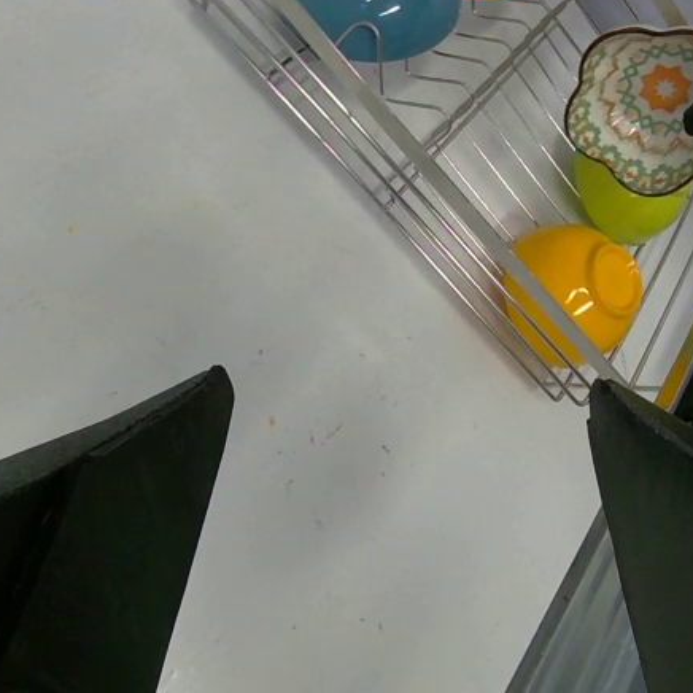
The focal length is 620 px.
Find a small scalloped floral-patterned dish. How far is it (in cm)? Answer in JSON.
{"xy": [652, 102], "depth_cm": 32.9}
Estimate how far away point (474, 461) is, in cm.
44.3
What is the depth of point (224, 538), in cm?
34.1
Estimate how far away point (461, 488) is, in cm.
43.3
